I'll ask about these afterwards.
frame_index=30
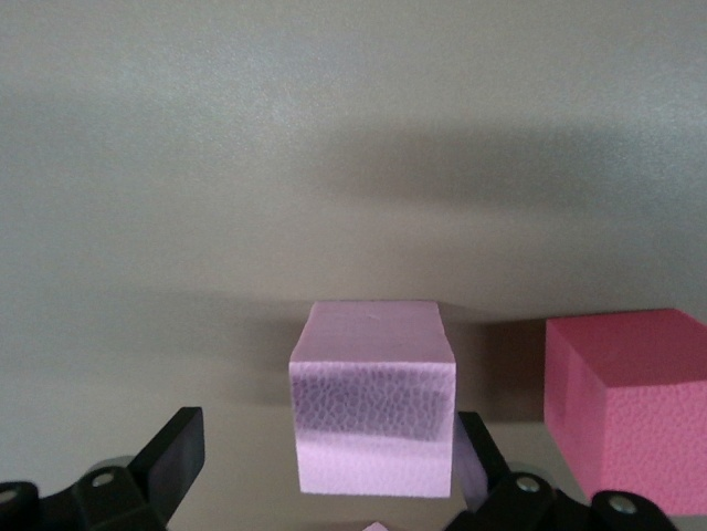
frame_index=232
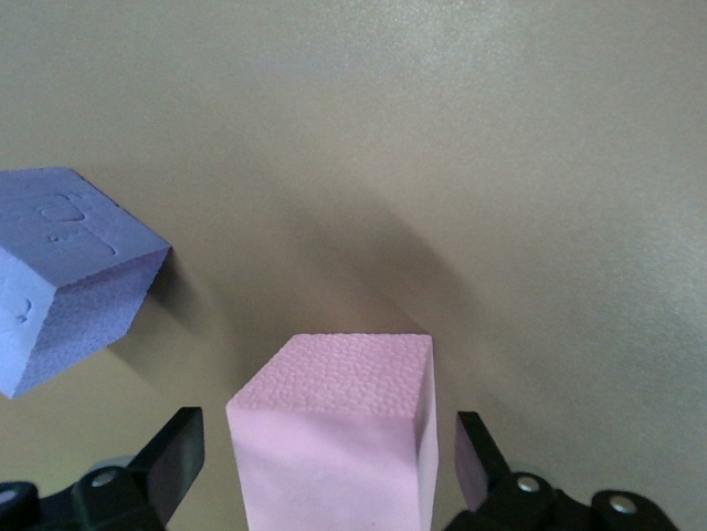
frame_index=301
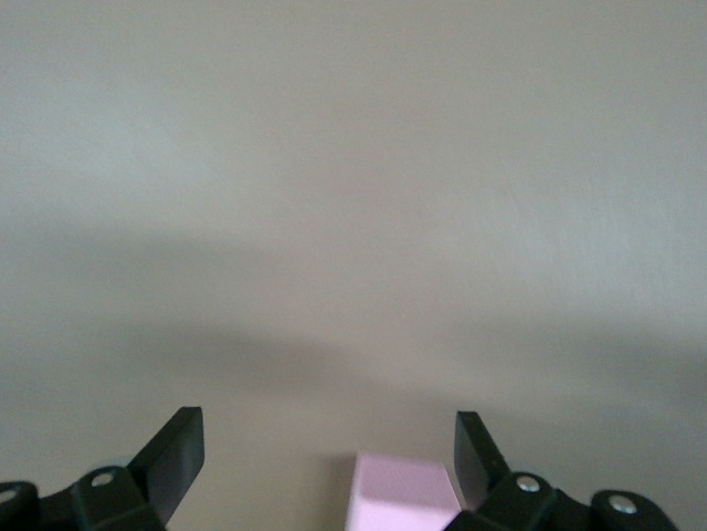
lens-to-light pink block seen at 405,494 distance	10.0 in
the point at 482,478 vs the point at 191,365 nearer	the point at 482,478
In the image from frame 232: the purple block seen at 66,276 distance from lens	5.5 in
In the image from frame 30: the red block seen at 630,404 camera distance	6.0 in
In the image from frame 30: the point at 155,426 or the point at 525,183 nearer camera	the point at 525,183
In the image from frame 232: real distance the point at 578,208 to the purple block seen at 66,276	6.8 in
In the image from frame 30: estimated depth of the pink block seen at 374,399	6.0 in
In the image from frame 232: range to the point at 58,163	7.4 in
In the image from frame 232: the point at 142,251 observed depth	6.8 in
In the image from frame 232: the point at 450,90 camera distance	5.7 in
